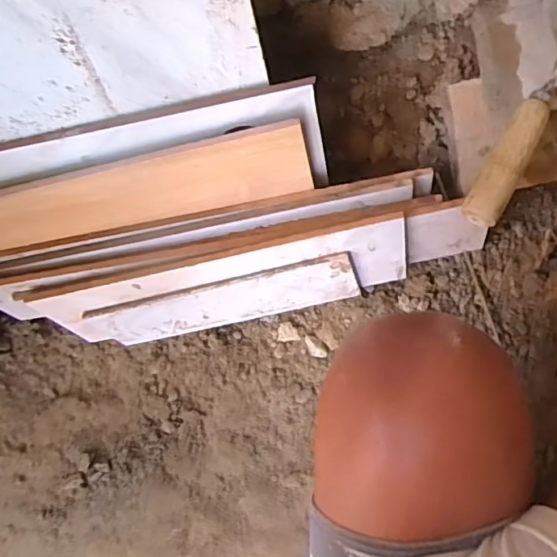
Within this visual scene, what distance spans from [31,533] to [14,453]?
112 mm

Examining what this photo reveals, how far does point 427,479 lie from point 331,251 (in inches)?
11.74

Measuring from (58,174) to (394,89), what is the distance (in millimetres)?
365

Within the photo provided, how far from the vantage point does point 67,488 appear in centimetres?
67.2

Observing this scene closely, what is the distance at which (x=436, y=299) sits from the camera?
59.3 cm

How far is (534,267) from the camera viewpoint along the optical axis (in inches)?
22.46

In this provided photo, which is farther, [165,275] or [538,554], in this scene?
[165,275]

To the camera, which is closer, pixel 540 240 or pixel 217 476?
pixel 540 240

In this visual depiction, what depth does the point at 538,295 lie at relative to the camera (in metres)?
0.57

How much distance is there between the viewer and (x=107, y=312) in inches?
23.48

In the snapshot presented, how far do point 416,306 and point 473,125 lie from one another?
20.4 cm

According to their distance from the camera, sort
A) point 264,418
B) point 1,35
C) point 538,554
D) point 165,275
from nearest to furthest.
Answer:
point 538,554 < point 1,35 < point 165,275 < point 264,418

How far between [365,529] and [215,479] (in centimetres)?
40.9

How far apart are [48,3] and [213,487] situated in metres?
0.54

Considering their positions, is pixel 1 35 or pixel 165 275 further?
pixel 165 275

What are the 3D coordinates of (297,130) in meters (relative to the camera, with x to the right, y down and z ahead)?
(0.016, -0.122, 0.430)

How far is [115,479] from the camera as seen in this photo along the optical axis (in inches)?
25.95

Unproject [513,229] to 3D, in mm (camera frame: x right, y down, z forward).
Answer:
(262, -54, 576)

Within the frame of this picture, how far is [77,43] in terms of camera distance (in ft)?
1.21

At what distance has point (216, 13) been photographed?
355 millimetres

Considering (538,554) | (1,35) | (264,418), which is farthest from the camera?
(264,418)

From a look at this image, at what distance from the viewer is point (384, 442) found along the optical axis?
0.805ft

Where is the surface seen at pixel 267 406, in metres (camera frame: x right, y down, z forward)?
(-0.013, 0.158, 0.635)
